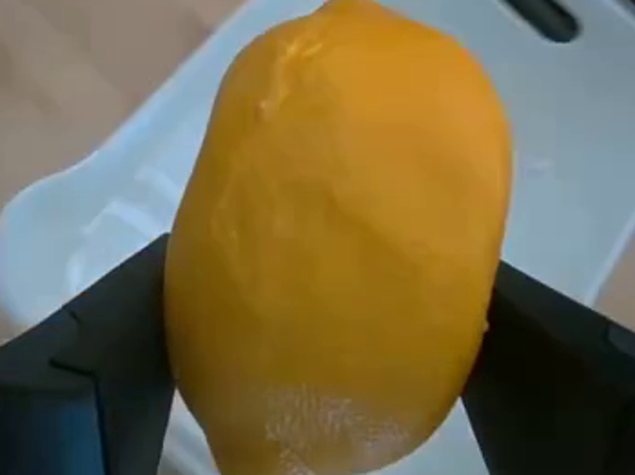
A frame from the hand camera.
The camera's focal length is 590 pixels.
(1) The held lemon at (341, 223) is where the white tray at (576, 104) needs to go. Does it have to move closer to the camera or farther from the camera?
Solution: closer
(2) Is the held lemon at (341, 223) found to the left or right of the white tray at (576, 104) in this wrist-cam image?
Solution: left
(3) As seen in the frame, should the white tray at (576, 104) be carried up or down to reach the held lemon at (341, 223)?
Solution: down
